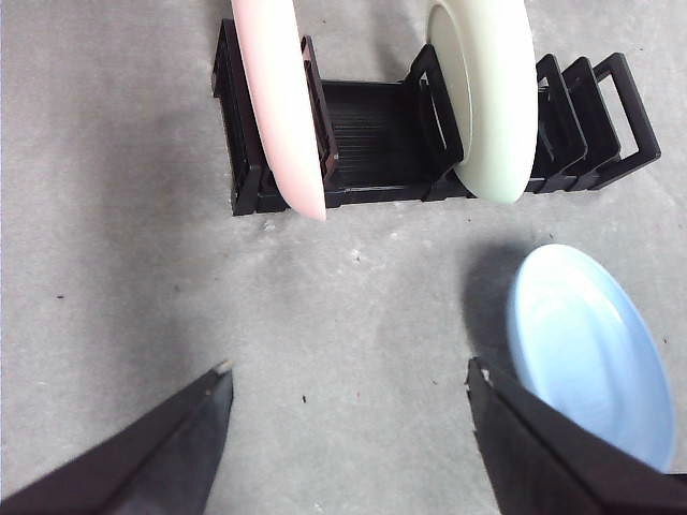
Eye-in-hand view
Is the rack at <376, 141> out past 61cm from the camera? Reply YES or NO. Not visible? Then just say n/a.
Answer: NO
Need depth of the blue plate from the camera. Reply in plain English. Not visible? Then just say n/a.
Answer: Roughly 46cm.
Where in the image can you see the green plate? Not visible? Then just say n/a.
Answer: <488, 97>
I'm wondering how far the spot at pixel <469, 119> is from the spot at pixel <364, 48>. Reply in plain English.
Answer: About 19cm apart.
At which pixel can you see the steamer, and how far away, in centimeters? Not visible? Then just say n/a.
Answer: n/a
Guess how far the spot at pixel <356, 165> is from the lens. Reply in plain English.
Answer: 43cm or so.
Point to a pink plate. Not visible? Then just say n/a.
Answer: <280, 97>
